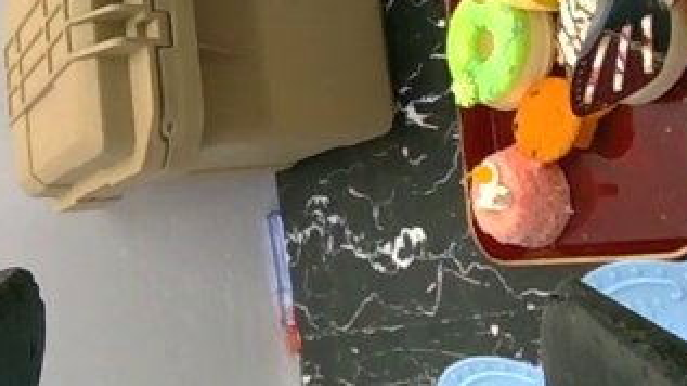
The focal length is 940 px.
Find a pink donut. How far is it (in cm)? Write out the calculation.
Location: (514, 187)
Endpoints: (470, 176), (566, 222)
Apparent span = sqrt((566 - 470)^2 + (222 - 176)^2) = 106 px
True span ≈ 5.5 cm
Depth = focal length * true span / apparent span = 940 * 5.5 / 106 = 48.8 cm
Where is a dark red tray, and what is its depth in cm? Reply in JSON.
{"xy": [649, 183], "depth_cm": 44.1}
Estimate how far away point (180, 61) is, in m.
0.521
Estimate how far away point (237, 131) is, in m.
0.554
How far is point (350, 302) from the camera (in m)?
0.699
